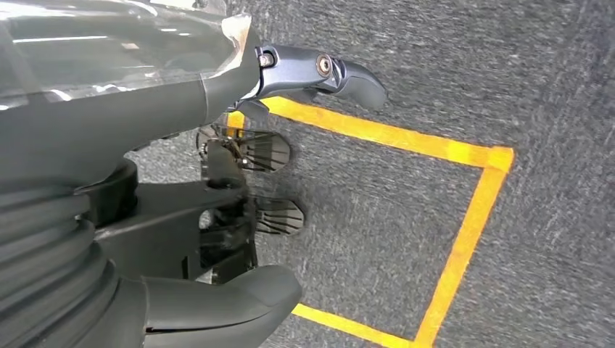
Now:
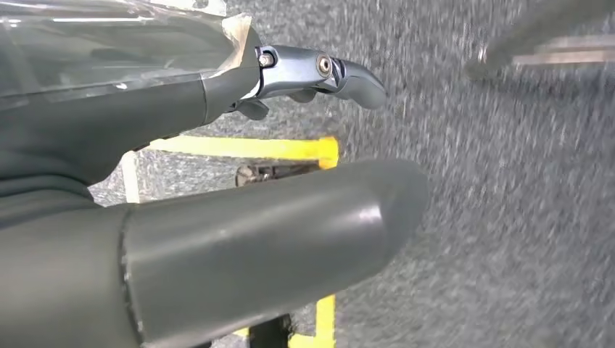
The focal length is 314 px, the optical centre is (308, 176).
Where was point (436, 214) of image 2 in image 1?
[407, 208]
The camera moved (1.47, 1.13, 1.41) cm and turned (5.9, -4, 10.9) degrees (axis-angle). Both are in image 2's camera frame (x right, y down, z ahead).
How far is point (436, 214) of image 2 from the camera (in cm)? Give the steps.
In image 1: (407, 208)
Lens distortion: small
Without the rotation = (407, 208) rotated by (-5.9, 4, -10.9) degrees = (441, 220)
Parallax in y = 220 - 214 = 6 px, too small to triangulate
Estimated depth ≈ 63.1 cm
